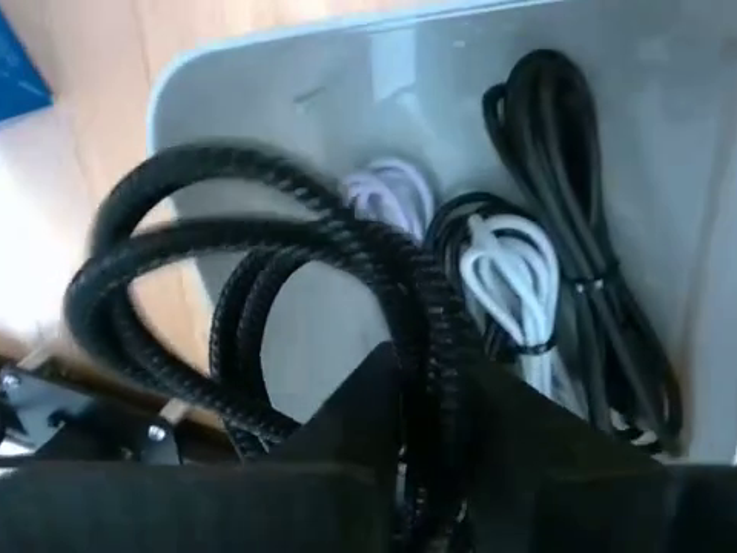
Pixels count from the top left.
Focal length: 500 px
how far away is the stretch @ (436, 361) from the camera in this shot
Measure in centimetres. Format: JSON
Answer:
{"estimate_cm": 8.7}
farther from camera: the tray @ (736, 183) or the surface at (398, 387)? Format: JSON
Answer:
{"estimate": "tray @ (736, 183)"}
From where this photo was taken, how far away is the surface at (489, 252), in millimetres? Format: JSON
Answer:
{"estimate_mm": 175}
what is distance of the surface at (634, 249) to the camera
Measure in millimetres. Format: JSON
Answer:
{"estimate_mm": 183}
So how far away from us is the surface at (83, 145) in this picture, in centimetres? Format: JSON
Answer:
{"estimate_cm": 23.9}
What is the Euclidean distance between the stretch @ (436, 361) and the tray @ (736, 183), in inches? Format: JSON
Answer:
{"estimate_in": 5.5}
